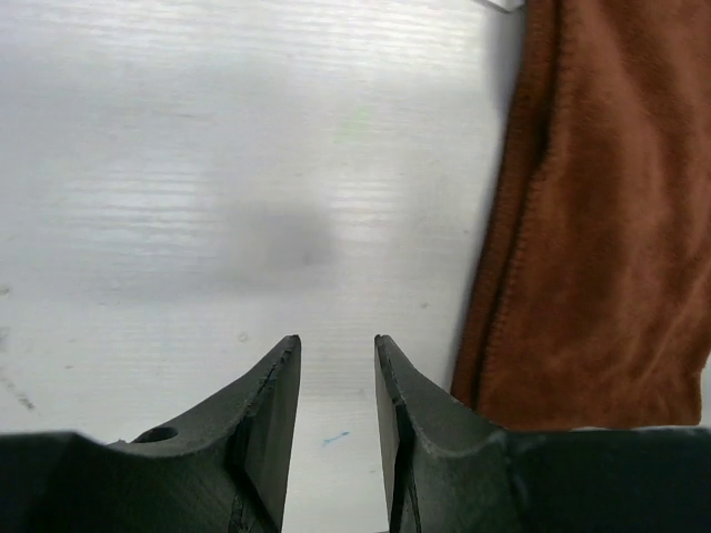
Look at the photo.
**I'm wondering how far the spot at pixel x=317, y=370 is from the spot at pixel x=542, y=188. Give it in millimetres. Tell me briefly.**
About 133 millimeters.

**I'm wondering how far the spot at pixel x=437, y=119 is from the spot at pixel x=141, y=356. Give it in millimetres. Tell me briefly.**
About 163 millimeters.

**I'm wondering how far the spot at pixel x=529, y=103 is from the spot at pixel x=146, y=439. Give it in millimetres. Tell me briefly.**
About 172 millimeters.

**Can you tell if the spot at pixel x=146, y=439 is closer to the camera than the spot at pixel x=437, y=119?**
yes

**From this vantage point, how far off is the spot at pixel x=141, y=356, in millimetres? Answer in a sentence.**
Its depth is about 190 millimeters.

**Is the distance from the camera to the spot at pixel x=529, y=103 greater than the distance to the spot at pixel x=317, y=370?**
no

